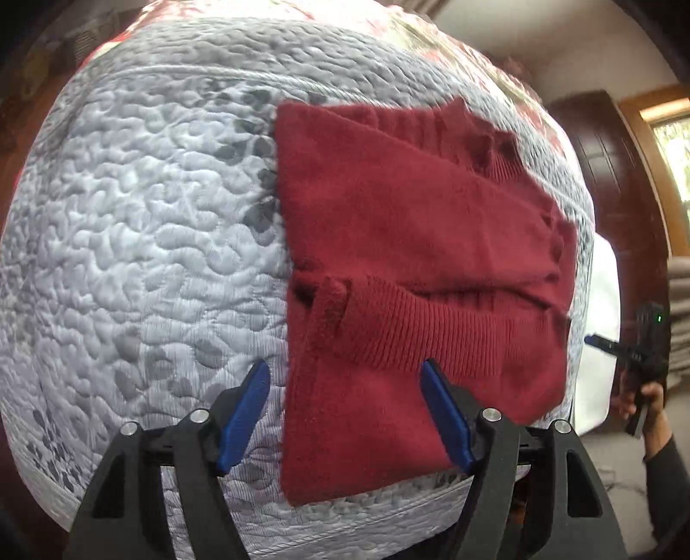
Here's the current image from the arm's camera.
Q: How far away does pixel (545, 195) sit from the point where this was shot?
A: 32.2 cm
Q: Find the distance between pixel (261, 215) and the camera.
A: 19.1 cm
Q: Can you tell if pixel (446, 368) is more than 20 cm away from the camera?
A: yes
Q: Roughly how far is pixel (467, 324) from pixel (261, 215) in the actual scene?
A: 22.8 cm
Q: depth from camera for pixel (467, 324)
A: 26.0 cm
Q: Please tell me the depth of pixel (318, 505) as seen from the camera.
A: 18.6 cm
